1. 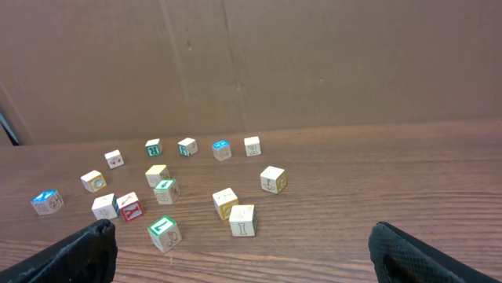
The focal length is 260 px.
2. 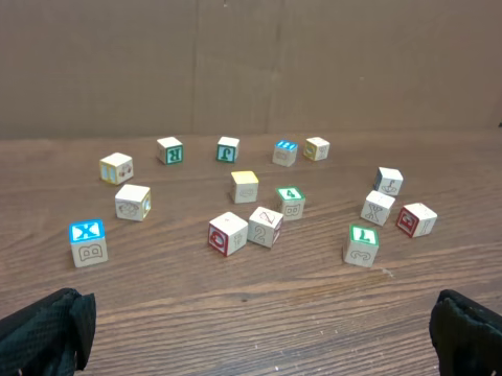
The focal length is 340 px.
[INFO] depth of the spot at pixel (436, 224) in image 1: 30.6 cm.
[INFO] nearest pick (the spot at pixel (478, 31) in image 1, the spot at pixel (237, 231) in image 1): The spot at pixel (237, 231) in image 1.
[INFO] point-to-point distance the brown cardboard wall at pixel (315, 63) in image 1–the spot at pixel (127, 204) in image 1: 45.7 cm.
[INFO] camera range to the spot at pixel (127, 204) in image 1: 39.5 cm.
